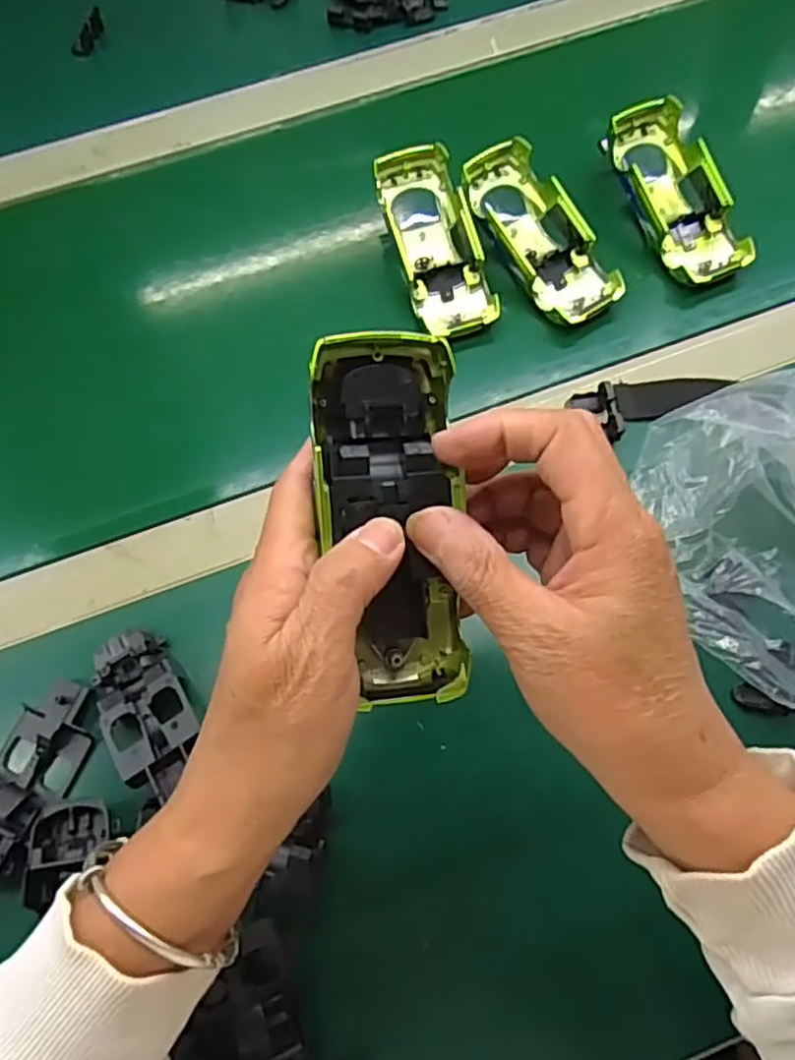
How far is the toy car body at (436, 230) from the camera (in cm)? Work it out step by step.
Opposite edges: (406, 147), (467, 335)
Physical span ≈ 13.5 cm
Span in pixels = √((467 − 406)² + (335 − 147)²) = 198 px
Focal length ≈ 700 px
Distance = focal length × physical span ÷ span in pixels = 700 × 13.5 ÷ 198 = 47.7 cm
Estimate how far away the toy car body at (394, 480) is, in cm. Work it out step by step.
Opposite edges: (380, 330), (401, 703)
Physical span ≈ 13.7 cm
Span in pixels = √((401 − 380)² + (703 − 330)²) = 374 px
Distance = focal length × physical span ÷ span in pixels = 700 × 13.7 ÷ 374 = 25.6 cm
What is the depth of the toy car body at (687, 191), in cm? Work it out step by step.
Opposite edges: (633, 105), (721, 282)
Physical span ≈ 13.7 cm
Span in pixels = √((721 − 633)² + (282 − 105)²) = 198 px
Distance = focal length × physical span ÷ span in pixels = 700 × 13.7 ÷ 198 = 48.4 cm
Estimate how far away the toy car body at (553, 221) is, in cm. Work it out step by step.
Opposite edges: (484, 150), (596, 317)
Physical span ≈ 13.7 cm
Span in pixels = √((596 − 484)² + (317 − 150)²) = 201 px
Distance = focal length × physical span ÷ span in pixels = 700 × 13.7 ÷ 201 = 47.7 cm
